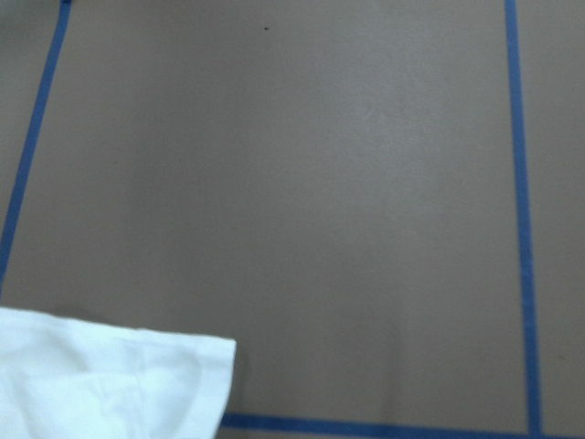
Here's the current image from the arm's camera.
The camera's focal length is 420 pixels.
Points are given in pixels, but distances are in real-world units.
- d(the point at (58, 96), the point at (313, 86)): 21.8 centimeters
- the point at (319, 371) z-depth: 29.6 centimeters
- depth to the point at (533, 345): 30.0 centimeters
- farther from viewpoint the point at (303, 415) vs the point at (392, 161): The point at (392, 161)
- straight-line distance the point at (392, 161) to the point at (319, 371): 17.1 centimeters
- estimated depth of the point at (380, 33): 37.4 centimeters
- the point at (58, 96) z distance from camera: 36.1 centimeters
